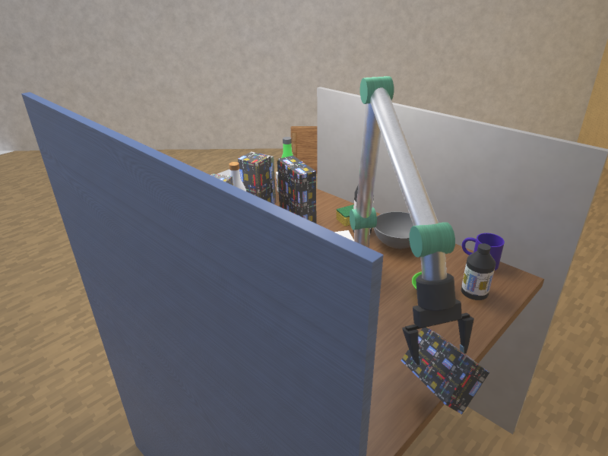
> Estimate the real-world distance between the spot at (574, 221) and the bottle @ (478, 273). Answer in a sentence.
In the real scene, the spot at (574, 221) and the bottle @ (478, 273) are separated by 0.45 metres, point to point.
> Is it the case that the box @ (297, 188) is closer to the camera than the bottle @ (478, 273)? True or false?
false
> What distance separates the bowl @ (394, 228) from the camera? Answer in a sentence.
In camera coordinates, the bowl @ (394, 228) has a depth of 1.49 metres.
> What's the distance from my viewpoint to the spot at (574, 221)? Answer in a sentence.
The spot at (574, 221) lies at roughly 1.39 metres from the camera.
> So which is further, the spot at (566, 327) or the spot at (306, 195)? Answer in a sentence.
From the camera's viewpoint, the farther of the spot at (566, 327) and the spot at (306, 195) is the spot at (566, 327).
> Compare the spot at (261, 169) with the spot at (470, 264): which one is closer to the camera? Answer in a sentence.
Looking at the spot at (261, 169) and the spot at (470, 264), the camera sits closer to the spot at (470, 264).
> Compute the depth of the spot at (387, 112) in camera coordinates. Answer in a sentence.
Relative to the camera, the spot at (387, 112) sits at a depth of 0.98 metres.
> How far does the spot at (130, 454) lie from the point of view of this shot? Answer in a sentence.
The spot at (130, 454) sits 1.83 metres from the camera.
